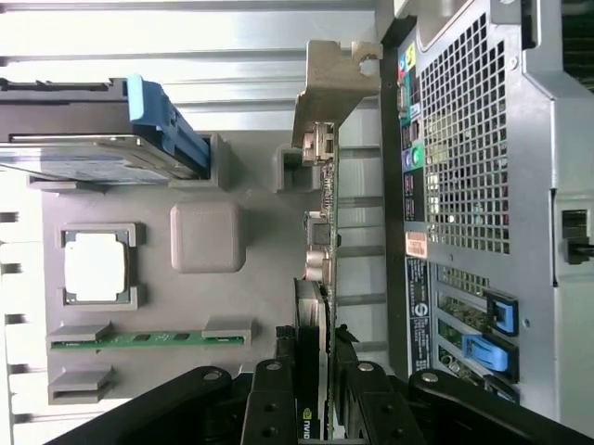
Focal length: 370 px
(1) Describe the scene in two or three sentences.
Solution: A black gripper reaches in from the bottom, around an upright circuit card with a metal bracket. On the left, a grey tray holds computer parts, including a square chip, a green stick-like board and a drive with a blue holder. On the right is a grey computer case with a mesh panel, coloured ports and blue latches.
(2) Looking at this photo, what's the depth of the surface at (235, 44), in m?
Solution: about 0.29 meters
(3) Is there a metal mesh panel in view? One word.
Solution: Yes
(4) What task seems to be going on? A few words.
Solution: Handling computer parts for assembly or disassembly
